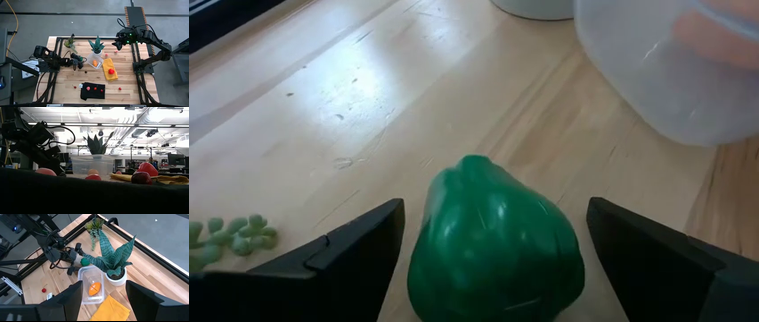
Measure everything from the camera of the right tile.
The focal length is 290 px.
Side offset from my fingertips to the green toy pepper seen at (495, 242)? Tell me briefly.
It comes to 0.2 inches left.
